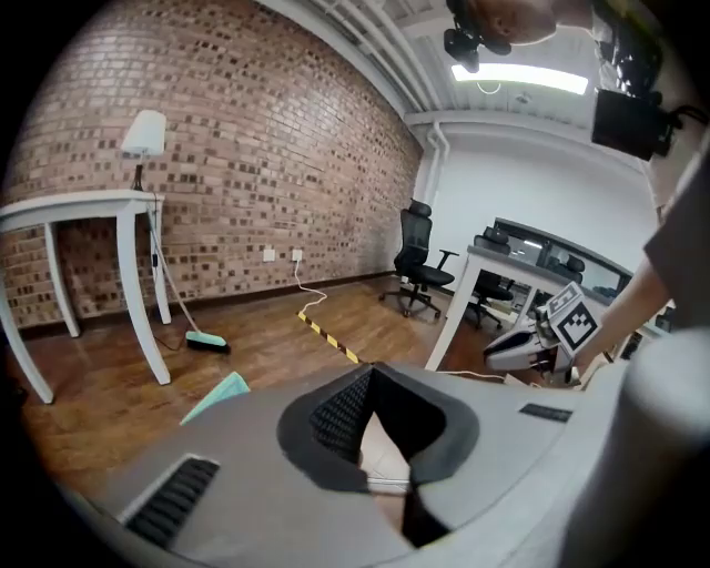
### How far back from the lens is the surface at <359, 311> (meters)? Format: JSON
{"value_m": 1.46}

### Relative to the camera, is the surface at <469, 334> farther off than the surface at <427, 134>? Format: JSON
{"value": false}

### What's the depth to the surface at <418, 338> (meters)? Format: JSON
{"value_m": 1.21}

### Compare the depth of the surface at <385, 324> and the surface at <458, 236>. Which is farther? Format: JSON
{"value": "surface at <458, 236>"}

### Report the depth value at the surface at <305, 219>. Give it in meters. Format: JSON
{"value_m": 1.32}

